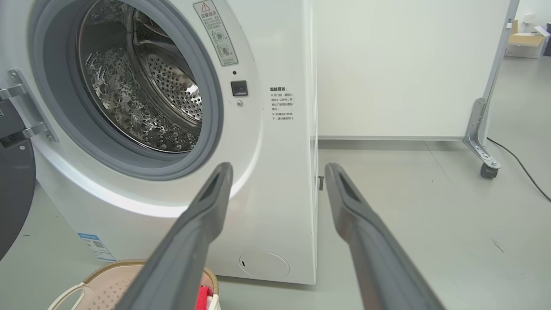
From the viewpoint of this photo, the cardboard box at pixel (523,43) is 199 cm away.
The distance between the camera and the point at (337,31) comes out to 74 cm.
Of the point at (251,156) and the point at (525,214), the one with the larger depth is the point at (525,214).
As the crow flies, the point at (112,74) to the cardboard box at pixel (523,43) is 305 cm.
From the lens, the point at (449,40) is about 70 cm away.
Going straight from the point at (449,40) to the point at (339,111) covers 39 cm.
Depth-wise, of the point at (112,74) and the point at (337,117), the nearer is the point at (112,74).
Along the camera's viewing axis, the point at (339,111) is 89 cm out.
